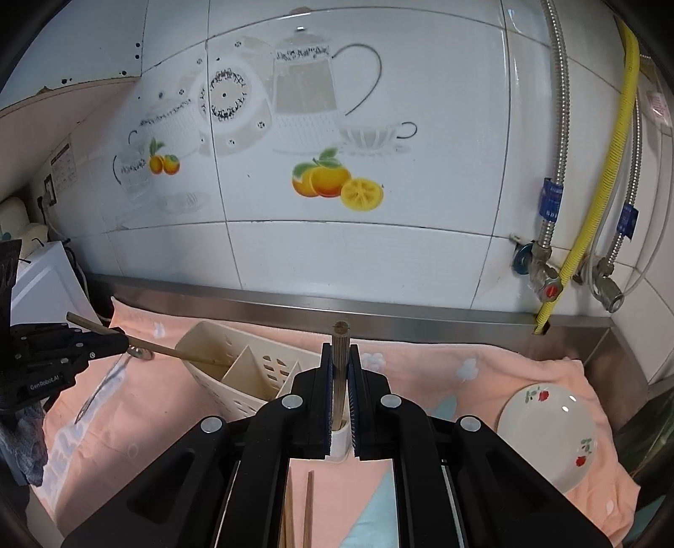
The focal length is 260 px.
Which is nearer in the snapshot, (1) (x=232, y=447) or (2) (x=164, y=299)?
(1) (x=232, y=447)

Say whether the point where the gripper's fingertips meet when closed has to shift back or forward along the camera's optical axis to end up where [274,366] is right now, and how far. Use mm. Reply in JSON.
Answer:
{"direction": "forward", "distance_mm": 144}

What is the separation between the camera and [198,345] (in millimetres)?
269

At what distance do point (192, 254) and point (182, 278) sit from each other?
65 mm

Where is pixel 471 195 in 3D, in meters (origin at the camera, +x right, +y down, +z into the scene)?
(0.144, -0.097, 0.238)

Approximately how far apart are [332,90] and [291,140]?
0.070 meters

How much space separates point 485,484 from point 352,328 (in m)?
0.300

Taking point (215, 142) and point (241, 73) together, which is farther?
point (215, 142)

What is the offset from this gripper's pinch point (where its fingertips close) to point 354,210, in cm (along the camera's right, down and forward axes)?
(1.9, -11.9, 14.7)

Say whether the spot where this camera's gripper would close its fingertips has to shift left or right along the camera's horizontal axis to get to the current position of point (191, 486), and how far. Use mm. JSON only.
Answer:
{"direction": "left", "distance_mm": 36}

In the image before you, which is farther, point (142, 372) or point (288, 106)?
point (142, 372)

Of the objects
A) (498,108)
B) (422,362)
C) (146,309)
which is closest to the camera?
(498,108)

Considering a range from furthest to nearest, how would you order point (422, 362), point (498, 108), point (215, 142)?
point (422, 362)
point (215, 142)
point (498, 108)

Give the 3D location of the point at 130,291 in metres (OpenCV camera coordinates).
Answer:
(-0.424, 0.011, 0.410)

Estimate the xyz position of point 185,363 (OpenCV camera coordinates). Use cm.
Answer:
(-16.3, 8.3, 23.6)

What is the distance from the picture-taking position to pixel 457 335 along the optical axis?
12.47 inches

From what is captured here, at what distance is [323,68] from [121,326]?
0.623m

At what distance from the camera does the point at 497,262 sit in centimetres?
27.4

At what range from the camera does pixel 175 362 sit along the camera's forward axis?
383mm

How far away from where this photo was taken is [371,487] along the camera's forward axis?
23.7cm

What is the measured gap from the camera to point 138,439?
0.254 metres

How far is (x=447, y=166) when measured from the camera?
22.6 centimetres

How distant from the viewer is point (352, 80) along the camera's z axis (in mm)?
193

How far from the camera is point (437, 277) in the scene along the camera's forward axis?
304 mm

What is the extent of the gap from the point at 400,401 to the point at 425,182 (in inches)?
9.07

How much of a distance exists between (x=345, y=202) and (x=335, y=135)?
0.075 metres

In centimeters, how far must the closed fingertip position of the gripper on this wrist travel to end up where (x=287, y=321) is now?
23.7
